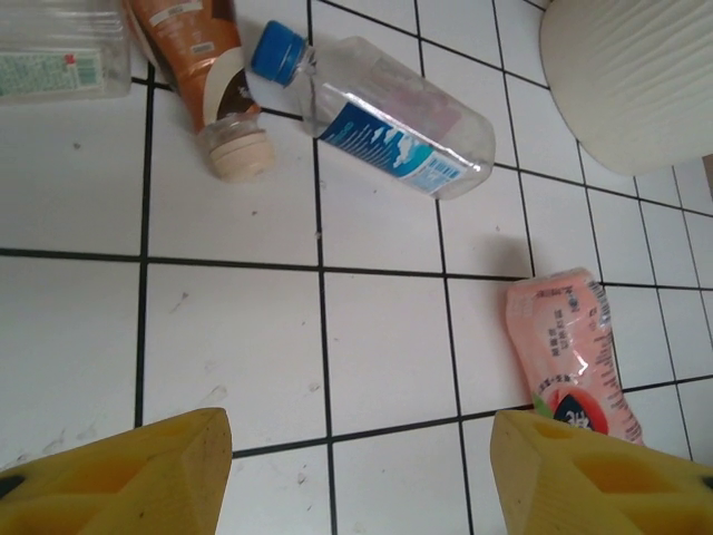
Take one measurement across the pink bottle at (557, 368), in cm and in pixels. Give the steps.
True span ≈ 6.1 cm
Opposite edges: (526, 377), (614, 354)
Span in pixels = √((614 − 526)² + (377 − 354)²) = 91 px
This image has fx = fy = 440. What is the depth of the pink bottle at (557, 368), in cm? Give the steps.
Distance from the camera = focal length × true span / span in pixels = 440 × 6.1 / 91 = 29.5 cm
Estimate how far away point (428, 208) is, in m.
0.327
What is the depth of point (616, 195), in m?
0.468
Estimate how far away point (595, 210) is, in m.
0.440
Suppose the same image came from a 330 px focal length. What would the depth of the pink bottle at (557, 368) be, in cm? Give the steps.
Distance from the camera = focal length × true span / span in pixels = 330 × 6.1 / 91 = 22.1 cm
